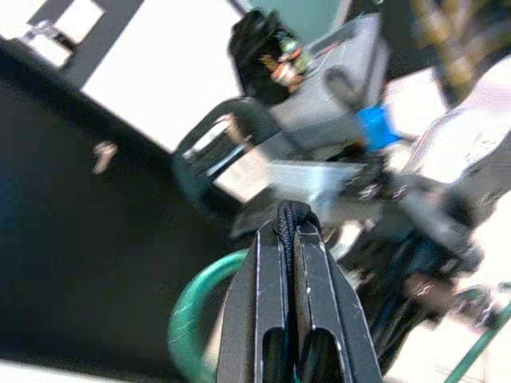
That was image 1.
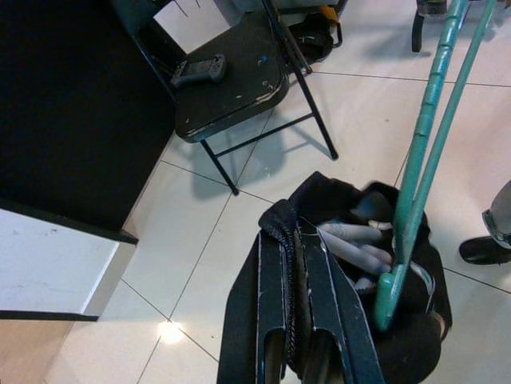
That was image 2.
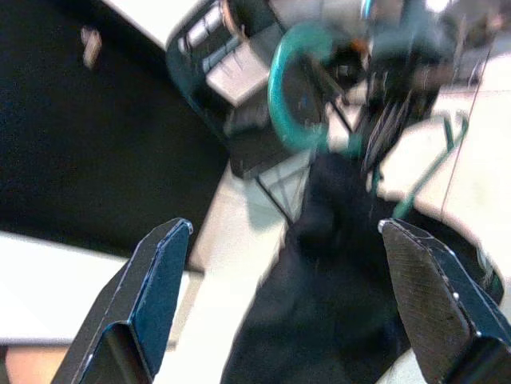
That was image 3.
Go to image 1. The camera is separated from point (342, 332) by 6.6 cm.
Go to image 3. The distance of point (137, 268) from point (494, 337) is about 7.9 cm.
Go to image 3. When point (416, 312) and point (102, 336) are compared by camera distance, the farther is point (416, 312).
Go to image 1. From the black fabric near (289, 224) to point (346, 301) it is 2.9 cm.
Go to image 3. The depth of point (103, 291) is 7.9 cm.
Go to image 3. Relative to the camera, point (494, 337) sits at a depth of 6.3 cm.
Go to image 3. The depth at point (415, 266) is 8.8 cm.
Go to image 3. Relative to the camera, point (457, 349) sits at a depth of 7.0 cm.
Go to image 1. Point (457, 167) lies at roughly 18.4 cm from the camera.
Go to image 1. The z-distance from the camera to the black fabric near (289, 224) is 9.4 cm.
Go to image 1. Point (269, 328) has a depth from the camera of 6.6 cm.
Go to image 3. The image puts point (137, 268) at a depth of 8.0 cm.
